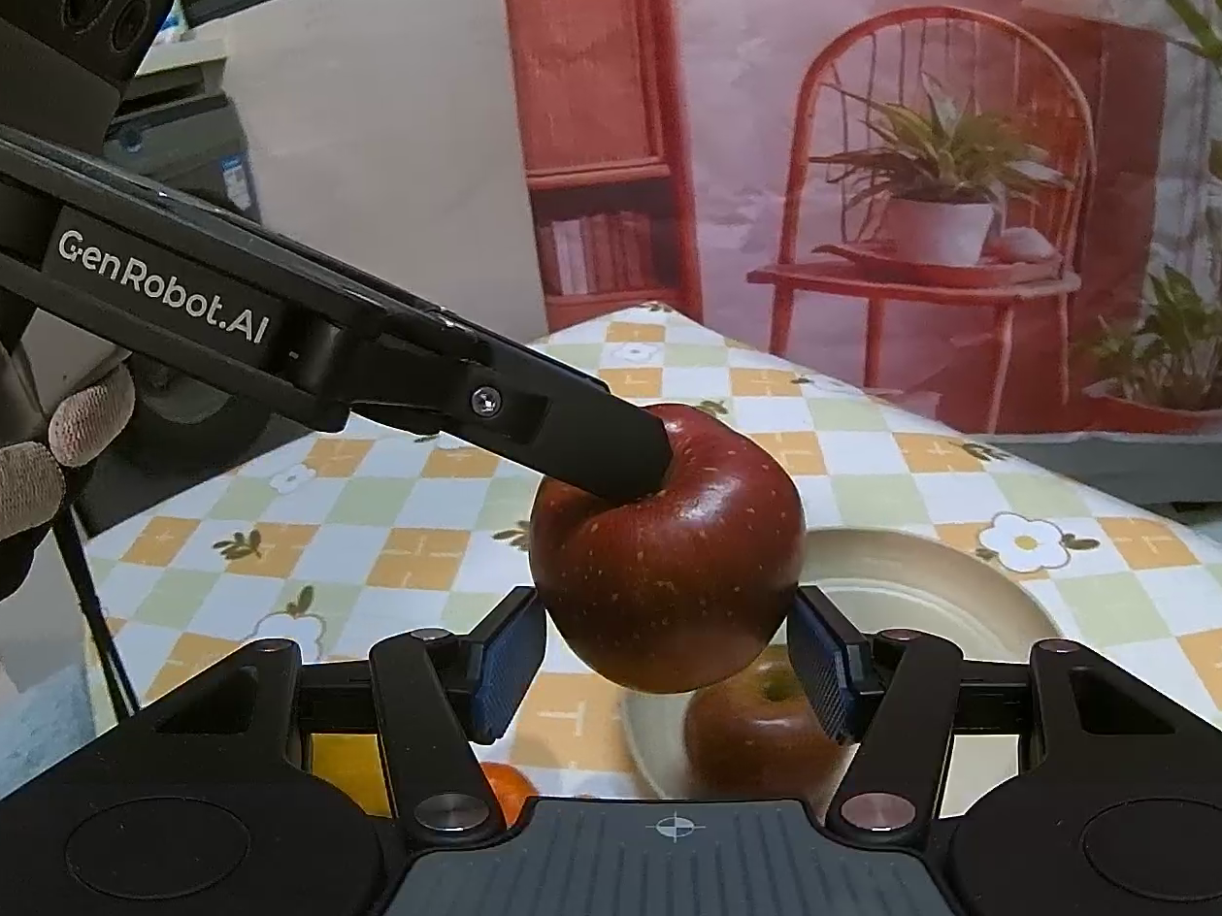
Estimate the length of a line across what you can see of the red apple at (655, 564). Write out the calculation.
True size ≈ 5.3 cm
Endpoints: (560, 631), (787, 474)
Size in the image = √((787 - 560)² + (631 - 474)²) = 276 px
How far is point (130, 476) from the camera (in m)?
0.88
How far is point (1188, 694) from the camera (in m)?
0.26
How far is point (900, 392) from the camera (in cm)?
97.6
